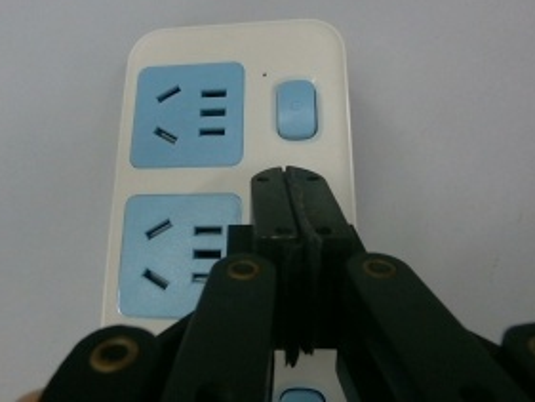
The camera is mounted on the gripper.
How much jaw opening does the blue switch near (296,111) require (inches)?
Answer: 0.5
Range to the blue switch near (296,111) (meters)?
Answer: 0.121
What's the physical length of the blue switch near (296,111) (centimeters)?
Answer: 1.8
